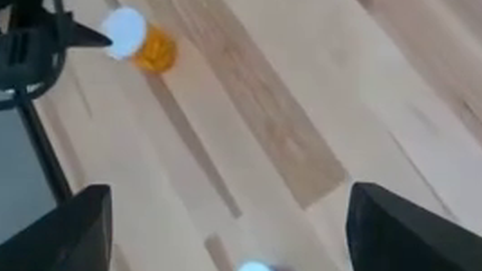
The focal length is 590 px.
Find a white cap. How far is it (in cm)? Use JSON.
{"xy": [125, 26], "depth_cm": 51.2}
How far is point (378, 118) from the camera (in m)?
0.450
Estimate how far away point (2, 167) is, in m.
1.645
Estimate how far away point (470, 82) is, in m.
0.423
